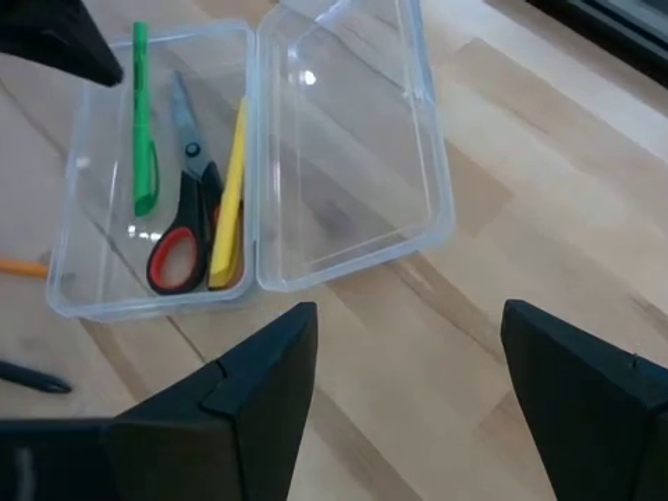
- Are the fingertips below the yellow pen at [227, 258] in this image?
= yes
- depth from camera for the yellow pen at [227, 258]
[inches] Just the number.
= 11.4
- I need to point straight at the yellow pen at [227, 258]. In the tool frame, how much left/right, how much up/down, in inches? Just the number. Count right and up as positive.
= [-4.2, -2.0]
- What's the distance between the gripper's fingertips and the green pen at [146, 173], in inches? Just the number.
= 11.3
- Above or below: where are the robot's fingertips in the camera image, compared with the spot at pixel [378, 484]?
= above
